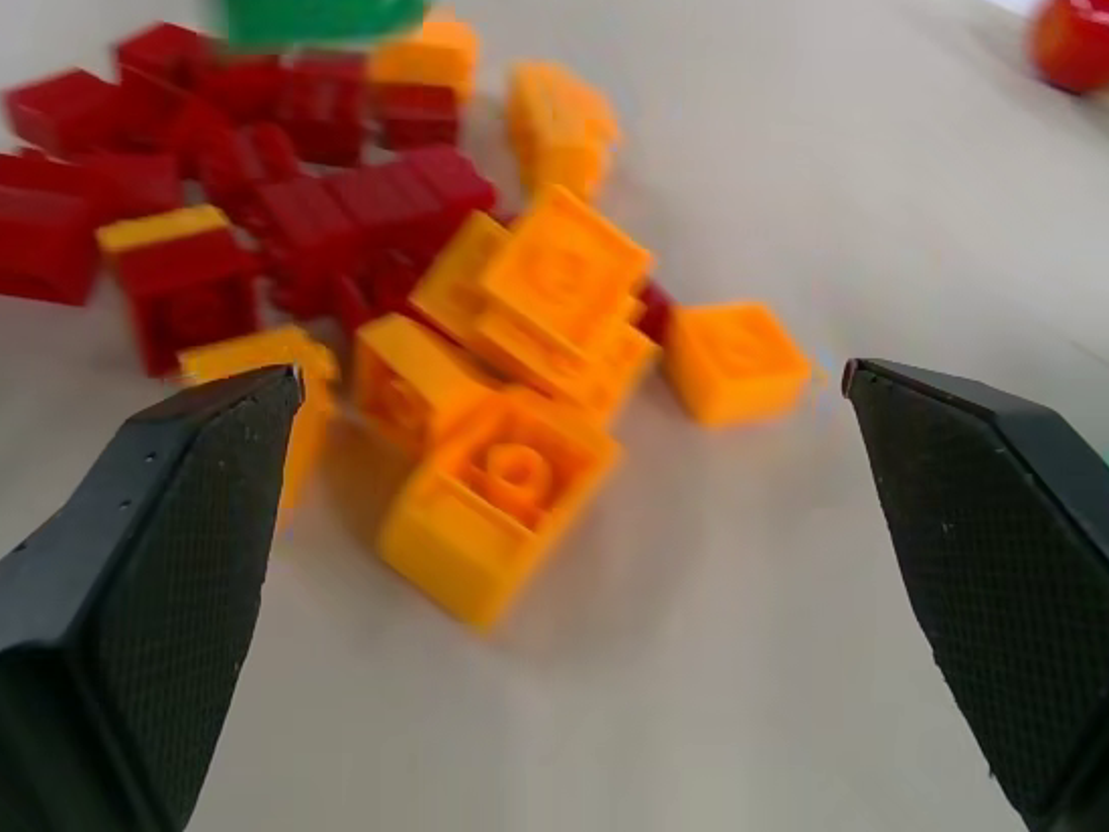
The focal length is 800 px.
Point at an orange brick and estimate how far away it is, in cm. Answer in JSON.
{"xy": [492, 503], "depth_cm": 18.1}
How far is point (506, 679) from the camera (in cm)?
16.8
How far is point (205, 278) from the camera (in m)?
0.196
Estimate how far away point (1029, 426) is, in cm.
7.3
